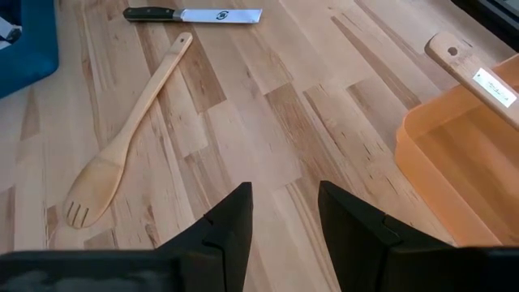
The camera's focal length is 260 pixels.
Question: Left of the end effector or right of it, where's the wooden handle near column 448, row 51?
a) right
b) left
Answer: a

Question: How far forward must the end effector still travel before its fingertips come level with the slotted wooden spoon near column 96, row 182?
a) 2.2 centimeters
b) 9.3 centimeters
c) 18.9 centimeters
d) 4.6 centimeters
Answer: c

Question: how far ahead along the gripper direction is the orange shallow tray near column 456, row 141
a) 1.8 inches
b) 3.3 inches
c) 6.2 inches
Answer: c

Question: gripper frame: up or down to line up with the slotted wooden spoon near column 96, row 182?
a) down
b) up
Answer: a

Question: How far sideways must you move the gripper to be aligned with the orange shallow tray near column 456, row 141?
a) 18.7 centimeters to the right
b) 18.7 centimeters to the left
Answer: a

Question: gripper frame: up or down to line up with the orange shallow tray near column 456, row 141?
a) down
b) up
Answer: a

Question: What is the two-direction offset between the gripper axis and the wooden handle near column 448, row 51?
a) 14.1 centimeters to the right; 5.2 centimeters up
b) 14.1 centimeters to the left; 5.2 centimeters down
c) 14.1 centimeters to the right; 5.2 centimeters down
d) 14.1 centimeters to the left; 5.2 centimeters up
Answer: a

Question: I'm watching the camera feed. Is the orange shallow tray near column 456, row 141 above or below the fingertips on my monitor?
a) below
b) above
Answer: b

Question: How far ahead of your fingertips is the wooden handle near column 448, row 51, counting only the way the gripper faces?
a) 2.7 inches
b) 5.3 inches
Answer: b

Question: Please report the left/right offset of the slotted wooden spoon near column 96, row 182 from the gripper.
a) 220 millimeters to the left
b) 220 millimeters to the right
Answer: a

